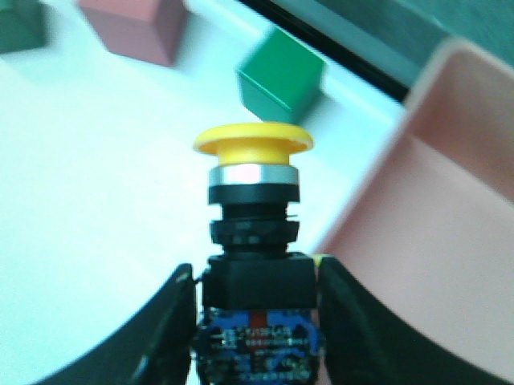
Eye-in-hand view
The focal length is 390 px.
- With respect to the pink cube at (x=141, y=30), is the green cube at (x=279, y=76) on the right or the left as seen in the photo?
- right
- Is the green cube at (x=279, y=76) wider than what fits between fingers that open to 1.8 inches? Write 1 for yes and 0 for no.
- 1
